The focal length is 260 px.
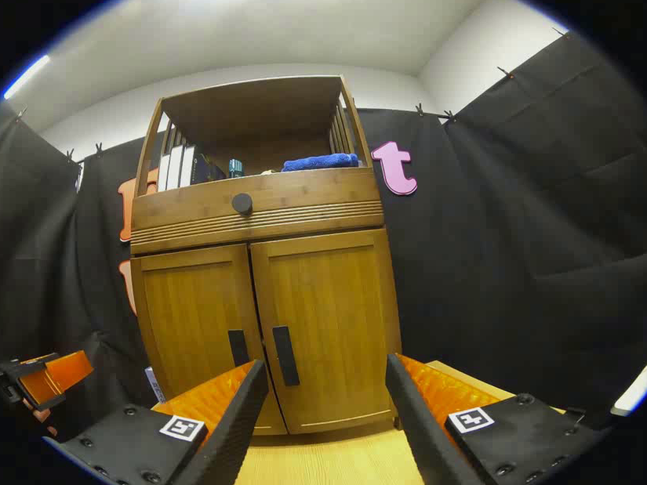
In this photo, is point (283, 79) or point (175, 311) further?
point (283, 79)

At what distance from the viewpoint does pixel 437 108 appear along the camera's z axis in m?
1.928

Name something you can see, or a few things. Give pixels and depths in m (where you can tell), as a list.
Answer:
- round dark knob (241, 203): 0.460 m
- blue folded cloth (321, 161): 0.576 m
- shoe cabinet (266, 279): 0.476 m
- pale wooden floor (325, 483)

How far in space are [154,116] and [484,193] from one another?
143.0 cm

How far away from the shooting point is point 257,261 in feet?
1.573

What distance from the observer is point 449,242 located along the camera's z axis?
105.0 cm

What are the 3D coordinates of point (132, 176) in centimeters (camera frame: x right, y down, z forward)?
(-88.3, -36.3, 88.6)

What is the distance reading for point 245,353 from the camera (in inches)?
16.31

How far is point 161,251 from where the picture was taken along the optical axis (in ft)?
1.501

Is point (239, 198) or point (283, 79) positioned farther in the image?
point (283, 79)

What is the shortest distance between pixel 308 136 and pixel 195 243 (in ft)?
2.495

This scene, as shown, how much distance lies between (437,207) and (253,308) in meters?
0.962

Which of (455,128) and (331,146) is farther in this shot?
(455,128)

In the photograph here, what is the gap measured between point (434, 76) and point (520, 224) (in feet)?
6.933

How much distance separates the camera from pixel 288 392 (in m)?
0.436

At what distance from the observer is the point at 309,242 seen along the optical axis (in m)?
0.497

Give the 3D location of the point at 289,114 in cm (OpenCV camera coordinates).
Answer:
(-12.4, -55.5, 83.2)

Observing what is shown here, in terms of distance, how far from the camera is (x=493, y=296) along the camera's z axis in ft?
3.215
